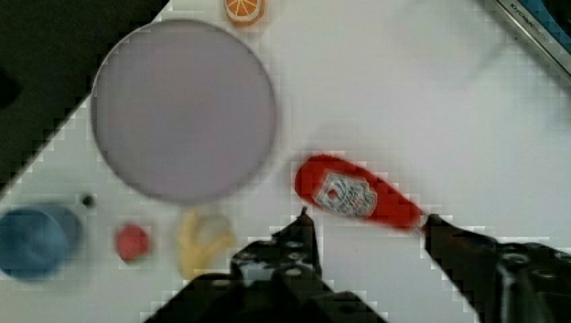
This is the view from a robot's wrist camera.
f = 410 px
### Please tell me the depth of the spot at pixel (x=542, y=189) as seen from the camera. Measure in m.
About 0.592 metres

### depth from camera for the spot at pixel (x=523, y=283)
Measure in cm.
About 11.3 centimetres

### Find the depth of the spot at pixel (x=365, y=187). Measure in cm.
About 56.0 centimetres

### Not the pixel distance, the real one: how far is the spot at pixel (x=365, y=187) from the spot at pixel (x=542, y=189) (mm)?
About 258 millimetres

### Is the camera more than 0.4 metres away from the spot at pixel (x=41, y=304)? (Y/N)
Y

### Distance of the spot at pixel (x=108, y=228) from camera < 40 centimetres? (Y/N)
N

